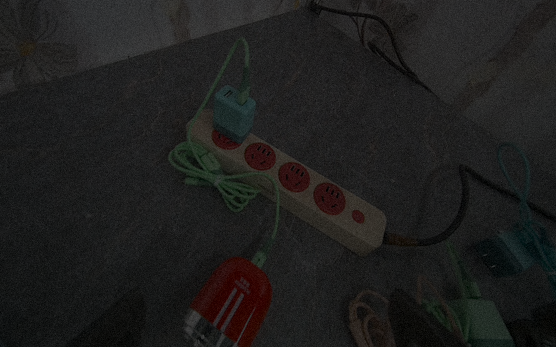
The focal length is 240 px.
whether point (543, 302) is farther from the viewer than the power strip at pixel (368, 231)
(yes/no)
Yes.
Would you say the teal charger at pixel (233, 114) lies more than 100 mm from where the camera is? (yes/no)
Yes.
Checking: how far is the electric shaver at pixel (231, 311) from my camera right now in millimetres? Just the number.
182
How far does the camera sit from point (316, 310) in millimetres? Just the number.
228
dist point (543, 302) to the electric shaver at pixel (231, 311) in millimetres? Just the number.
365
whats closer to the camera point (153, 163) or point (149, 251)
point (149, 251)
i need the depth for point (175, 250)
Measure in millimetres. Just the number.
223
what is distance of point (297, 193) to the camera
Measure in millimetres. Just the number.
257
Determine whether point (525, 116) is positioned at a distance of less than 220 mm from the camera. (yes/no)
No.
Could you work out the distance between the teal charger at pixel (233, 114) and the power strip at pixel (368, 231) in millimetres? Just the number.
180
